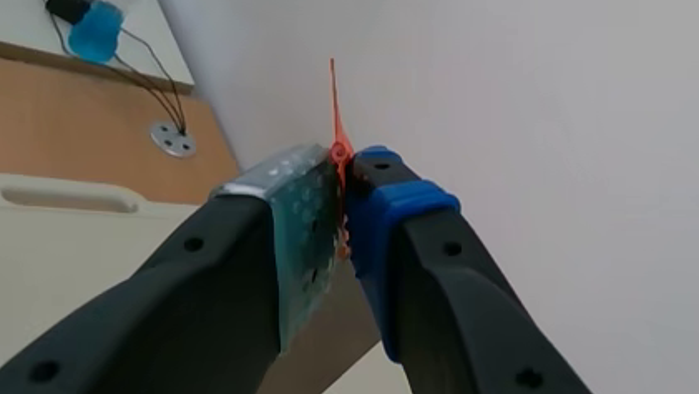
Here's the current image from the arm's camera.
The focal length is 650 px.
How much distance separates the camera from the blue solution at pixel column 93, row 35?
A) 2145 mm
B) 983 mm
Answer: B
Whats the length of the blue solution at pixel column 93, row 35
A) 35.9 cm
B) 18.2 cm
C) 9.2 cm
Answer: C
